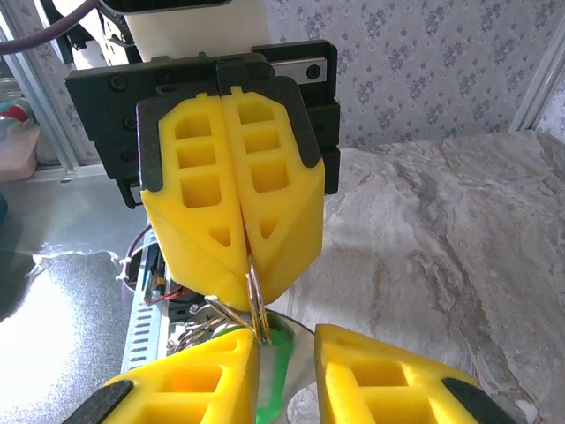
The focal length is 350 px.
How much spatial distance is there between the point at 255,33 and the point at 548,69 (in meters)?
0.865

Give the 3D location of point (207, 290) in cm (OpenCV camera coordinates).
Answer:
(-2.1, 2.1, 9.4)

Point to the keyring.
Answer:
[254,286]

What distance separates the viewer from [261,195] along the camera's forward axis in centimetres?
9.1

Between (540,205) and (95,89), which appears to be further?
(540,205)

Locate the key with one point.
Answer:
(275, 372)

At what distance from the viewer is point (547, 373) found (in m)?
0.378

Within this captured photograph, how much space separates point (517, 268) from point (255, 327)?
52.6cm

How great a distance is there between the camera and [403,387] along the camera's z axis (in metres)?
0.062

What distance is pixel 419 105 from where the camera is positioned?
29.86 inches

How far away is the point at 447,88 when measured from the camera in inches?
29.30

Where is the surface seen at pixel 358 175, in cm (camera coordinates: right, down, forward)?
(14.3, -7.1, 65.8)

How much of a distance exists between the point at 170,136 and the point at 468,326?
0.443 meters

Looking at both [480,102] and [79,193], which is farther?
[480,102]

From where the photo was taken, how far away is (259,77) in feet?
0.391

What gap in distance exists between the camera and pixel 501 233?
53.8 centimetres

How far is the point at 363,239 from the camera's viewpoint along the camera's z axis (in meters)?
0.533

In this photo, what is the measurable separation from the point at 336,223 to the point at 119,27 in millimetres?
407

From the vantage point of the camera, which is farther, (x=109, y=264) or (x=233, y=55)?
(x=109, y=264)
